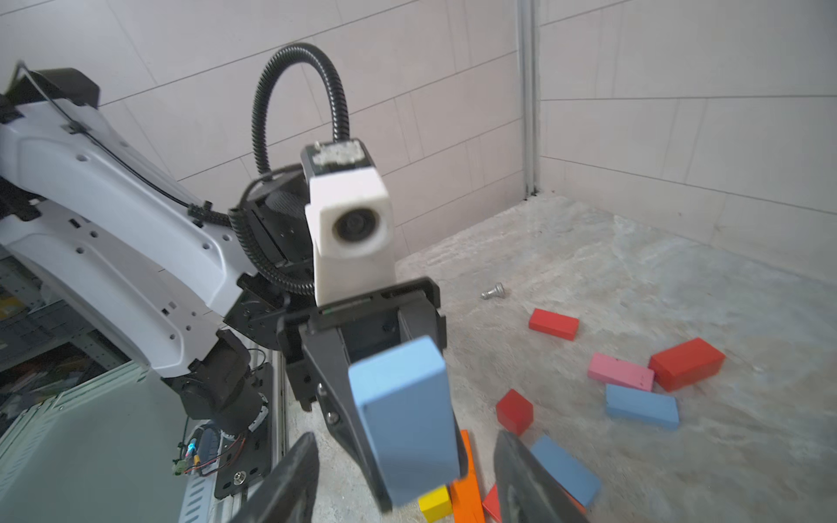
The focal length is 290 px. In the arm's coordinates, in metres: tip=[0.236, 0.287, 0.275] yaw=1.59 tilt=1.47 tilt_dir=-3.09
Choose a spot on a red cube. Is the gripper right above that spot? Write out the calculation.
Red cube: pixel (515, 411)
Spot straight below the gripper: (414, 461)
Error right in the picture ≈ 0.066 m
Error up in the picture ≈ 0.152 m
Picture right, in the arm's axes = (cos(yaw), sin(yaw)) = (cos(1.59), sin(1.59)) = (-0.019, 1.000)
Picture up, in the arm's axes = (-sin(yaw), cos(yaw)) = (-1.000, -0.019)
Move = error right · picture right + error up · picture up = 0.066 · (-0.019, 1.000) + 0.152 · (-1.000, -0.019) = (-0.153, 0.063) m
New position = tip + move = (0.236, 0.287) + (-0.153, 0.063) = (0.083, 0.350) m
Distance to move = √((-0.153)² + 0.063²) = 0.165 m
Lined up (within 0.02 m)? 0.165 ≥ 0.02, so no
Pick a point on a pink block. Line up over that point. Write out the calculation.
Pink block: pixel (614, 371)
Spot straight below the gripper: (414, 461)
Error right in the picture ≈ 0.192 m
Error up in the picture ≈ 0.188 m
Picture right, in the arm's axes = (cos(yaw), sin(yaw)) = (cos(1.59), sin(1.59)) = (-0.019, 1.000)
Picture up, in the arm's axes = (-sin(yaw), cos(yaw)) = (-1.000, -0.019)
Move = error right · picture right + error up · picture up = 0.192 · (-0.019, 1.000) + 0.188 · (-1.000, -0.019) = (-0.192, 0.188) m
New position = tip + move = (0.236, 0.287) + (-0.192, 0.188) = (0.044, 0.475) m
Distance to move = √((-0.192)² + 0.188²) = 0.269 m
Lined up already (within 0.02 m)? 0.269 ≥ 0.02, so no
